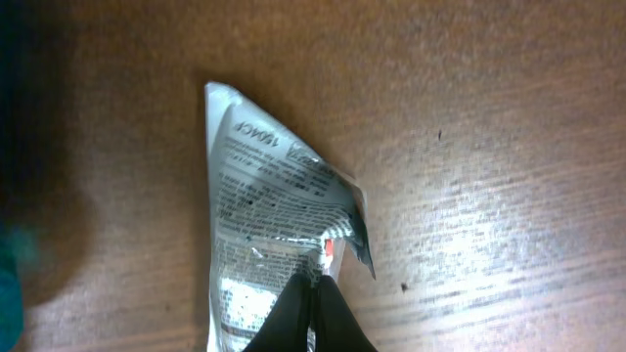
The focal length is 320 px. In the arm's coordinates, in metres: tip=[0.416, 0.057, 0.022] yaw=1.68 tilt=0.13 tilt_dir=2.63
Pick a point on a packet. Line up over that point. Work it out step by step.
Packet: at (288, 205)
Going straight down, the gripper lands at: (305, 254)
Offset right in the image ≈ -0.006 m
Offset up in the image ≈ 0.017 m
Image right, in the arm's axes = (cos(yaw), sin(yaw)) = (cos(1.68), sin(1.68)) = (-0.109, 0.994)
Image up, in the arm's axes = (-sin(yaw), cos(yaw)) = (-0.994, -0.109)
Move = offset right · image right + offset up · image up = -0.006 · (-0.109, 0.994) + 0.017 · (-0.994, -0.109) = (-0.016, -0.008) m
Target = tip + move = (0.416, 0.057) + (-0.016, -0.008) = (0.400, 0.049) m
Distance to move = √((-0.016)² + (-0.008)²) = 0.018 m
Lined up to begin with (within 0.02 m)? 0.018 < 0.02, so yes
